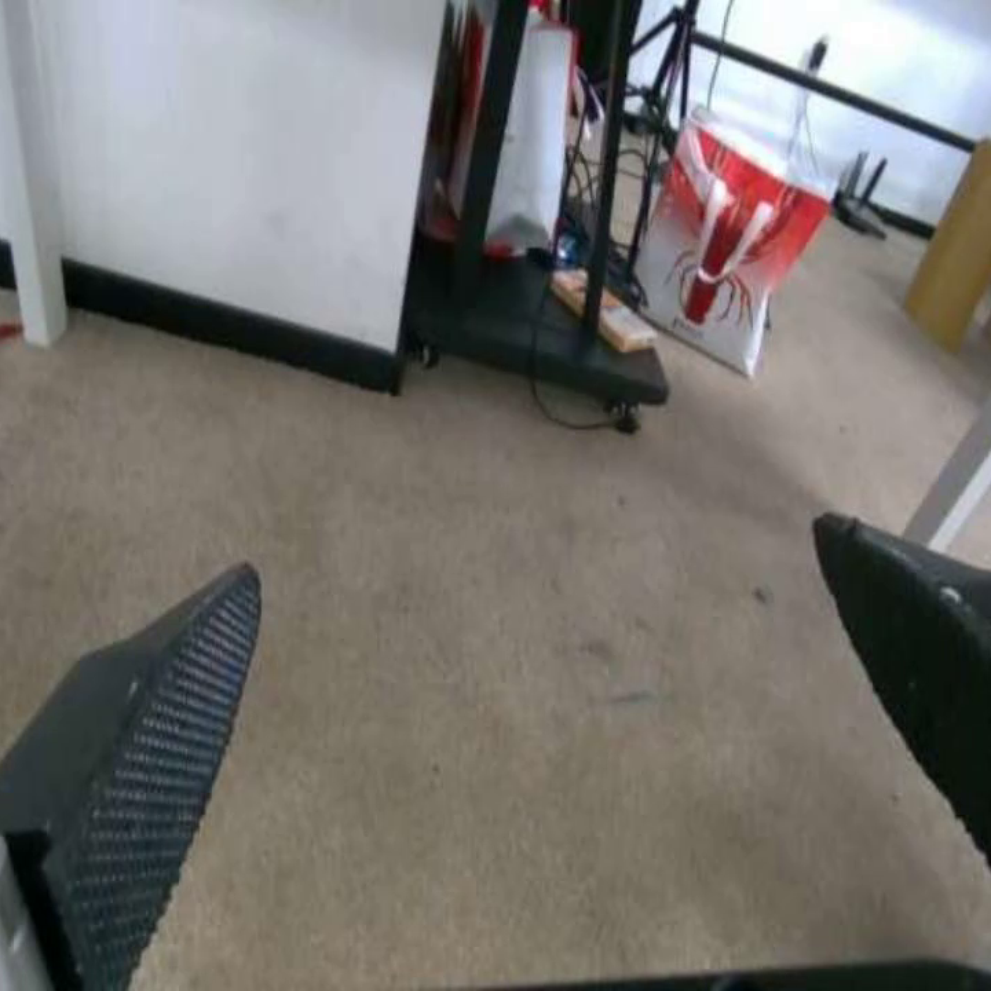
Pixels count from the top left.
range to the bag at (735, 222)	1.22 metres
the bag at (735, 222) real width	0.26 metres
